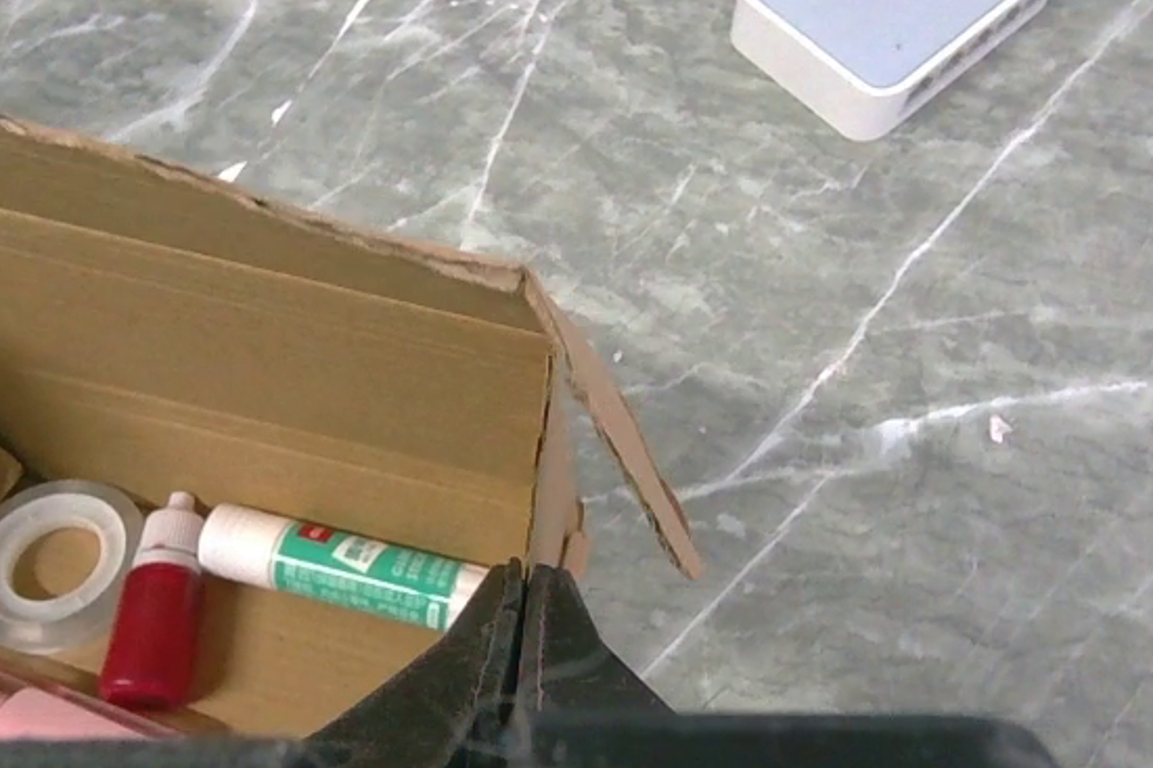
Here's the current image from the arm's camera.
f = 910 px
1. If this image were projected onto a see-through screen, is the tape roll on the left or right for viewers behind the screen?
right
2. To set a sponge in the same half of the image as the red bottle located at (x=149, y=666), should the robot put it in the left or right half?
left
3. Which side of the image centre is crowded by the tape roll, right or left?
left
